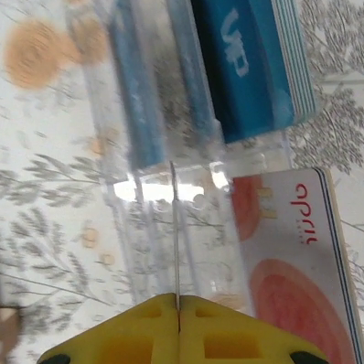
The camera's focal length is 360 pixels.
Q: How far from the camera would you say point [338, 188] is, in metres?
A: around 0.210 metres
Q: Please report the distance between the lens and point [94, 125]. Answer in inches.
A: around 9.2 inches
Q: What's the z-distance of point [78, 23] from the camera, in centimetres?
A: around 23.1 centimetres
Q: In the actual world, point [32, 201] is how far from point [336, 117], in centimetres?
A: around 20.4 centimetres
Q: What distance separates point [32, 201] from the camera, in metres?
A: around 0.246 metres
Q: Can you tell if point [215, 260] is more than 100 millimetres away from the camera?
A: yep
